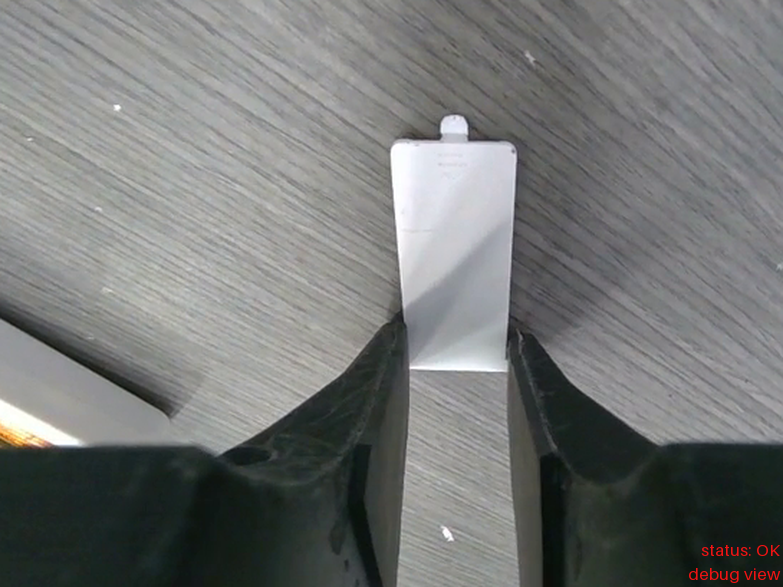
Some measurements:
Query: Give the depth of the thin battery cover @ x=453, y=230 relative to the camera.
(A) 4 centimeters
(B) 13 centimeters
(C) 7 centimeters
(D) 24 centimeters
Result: B
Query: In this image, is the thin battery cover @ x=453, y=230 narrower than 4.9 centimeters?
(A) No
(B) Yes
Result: B
